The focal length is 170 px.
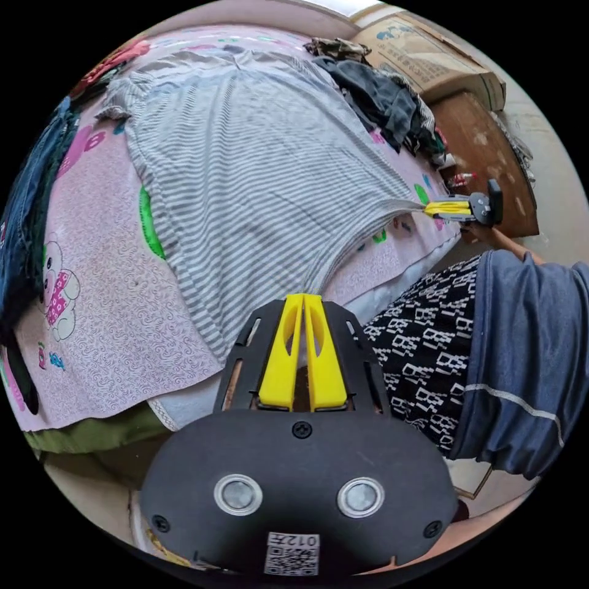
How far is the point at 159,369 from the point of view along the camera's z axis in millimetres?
147

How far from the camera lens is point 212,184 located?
0.171 m

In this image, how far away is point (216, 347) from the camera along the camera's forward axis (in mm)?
175

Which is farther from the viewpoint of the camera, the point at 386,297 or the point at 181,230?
the point at 386,297

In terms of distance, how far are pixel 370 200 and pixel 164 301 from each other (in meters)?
0.376

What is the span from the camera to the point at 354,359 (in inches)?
3.03

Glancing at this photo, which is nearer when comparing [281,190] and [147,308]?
[147,308]

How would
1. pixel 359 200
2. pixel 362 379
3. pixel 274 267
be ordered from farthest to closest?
pixel 359 200 → pixel 274 267 → pixel 362 379

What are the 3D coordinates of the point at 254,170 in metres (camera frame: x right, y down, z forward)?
(-0.059, -0.183, 0.203)

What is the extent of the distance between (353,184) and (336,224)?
11.4 cm

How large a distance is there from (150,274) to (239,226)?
0.116 metres

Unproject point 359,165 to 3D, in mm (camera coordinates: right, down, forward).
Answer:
(139, -293, 298)

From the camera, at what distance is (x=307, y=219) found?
0.233 m

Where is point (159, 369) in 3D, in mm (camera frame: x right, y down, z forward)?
(-152, 77, 147)

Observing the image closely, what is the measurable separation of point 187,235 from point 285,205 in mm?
133

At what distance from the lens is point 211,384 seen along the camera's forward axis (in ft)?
0.579

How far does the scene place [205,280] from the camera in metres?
0.176

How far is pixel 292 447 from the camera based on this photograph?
42mm

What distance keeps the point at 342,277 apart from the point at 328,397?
8.65 inches

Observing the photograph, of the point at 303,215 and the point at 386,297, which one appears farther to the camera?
the point at 386,297

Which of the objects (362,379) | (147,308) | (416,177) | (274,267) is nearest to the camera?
(362,379)

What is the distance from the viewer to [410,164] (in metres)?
0.472

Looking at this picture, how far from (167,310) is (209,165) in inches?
7.56
